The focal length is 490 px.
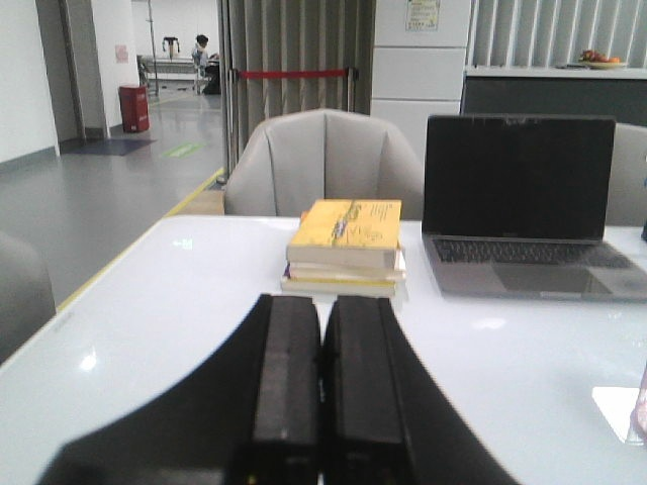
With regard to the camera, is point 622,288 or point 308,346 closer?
point 308,346

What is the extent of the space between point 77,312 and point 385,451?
62.5 centimetres

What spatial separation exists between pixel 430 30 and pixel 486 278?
2.771 metres

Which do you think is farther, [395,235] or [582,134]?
[582,134]

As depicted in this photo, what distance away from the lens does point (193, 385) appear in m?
0.081

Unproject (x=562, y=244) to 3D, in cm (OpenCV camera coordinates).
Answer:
(38.9, 3.9, 81.6)

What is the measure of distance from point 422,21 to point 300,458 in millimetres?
3345

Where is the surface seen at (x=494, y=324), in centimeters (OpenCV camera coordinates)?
(20.3, 12.5, 59.3)

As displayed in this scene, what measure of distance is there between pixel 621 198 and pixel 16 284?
111.3 centimetres

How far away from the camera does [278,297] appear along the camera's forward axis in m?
0.114

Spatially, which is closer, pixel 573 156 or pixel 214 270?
pixel 214 270

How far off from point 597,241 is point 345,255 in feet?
1.504

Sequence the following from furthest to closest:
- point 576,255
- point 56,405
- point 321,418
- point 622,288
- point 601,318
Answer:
point 576,255, point 622,288, point 601,318, point 56,405, point 321,418

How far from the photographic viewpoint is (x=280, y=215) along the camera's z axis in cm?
119.0

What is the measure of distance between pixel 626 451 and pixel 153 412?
463 mm

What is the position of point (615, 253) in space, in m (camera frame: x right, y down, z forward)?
(0.455, 0.052, 0.782)

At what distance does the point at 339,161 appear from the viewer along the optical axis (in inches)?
47.66

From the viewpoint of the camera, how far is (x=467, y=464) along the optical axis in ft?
0.225

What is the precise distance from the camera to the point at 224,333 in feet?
1.859

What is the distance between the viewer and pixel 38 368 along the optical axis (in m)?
0.504

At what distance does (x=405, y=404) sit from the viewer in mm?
80

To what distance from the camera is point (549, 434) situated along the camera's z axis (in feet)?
1.402

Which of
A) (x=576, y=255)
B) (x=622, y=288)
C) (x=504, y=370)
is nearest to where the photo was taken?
(x=504, y=370)
